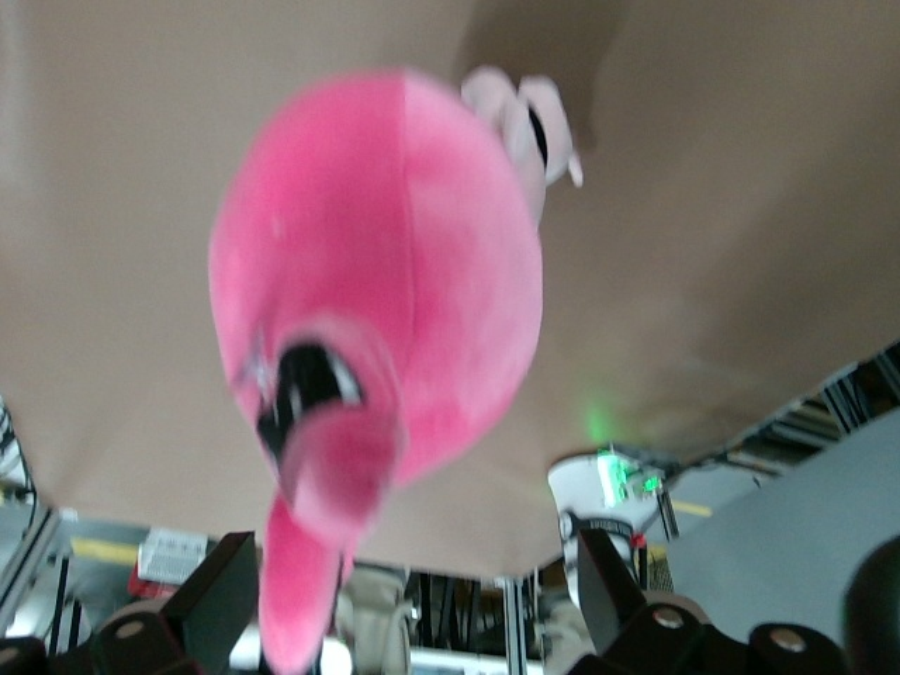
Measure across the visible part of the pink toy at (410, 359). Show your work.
Physical size ≈ 13.7 cm
Opposite edges: (231, 387), (536, 341)
Size in the image = √((536 - 231)² + (387 - 341)²) = 308 px
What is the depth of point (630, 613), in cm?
11.2
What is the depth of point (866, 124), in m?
0.525
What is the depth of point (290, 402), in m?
0.181
